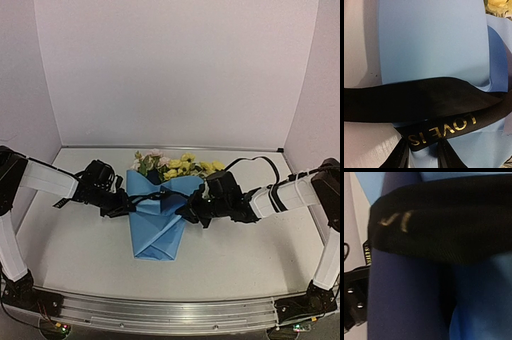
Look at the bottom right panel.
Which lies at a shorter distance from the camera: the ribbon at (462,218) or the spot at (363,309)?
The ribbon at (462,218).
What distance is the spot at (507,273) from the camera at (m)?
Depth: 0.124 meters.
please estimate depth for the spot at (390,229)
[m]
Roughly 0.087 meters from the viewpoint.
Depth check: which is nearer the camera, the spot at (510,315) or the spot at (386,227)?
Should be the spot at (386,227).
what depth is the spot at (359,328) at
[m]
It's roughly 0.635 meters from the lens.
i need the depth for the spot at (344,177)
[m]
Roughly 0.630 meters from the viewpoint.
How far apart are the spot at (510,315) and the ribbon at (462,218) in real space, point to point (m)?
~0.090 meters
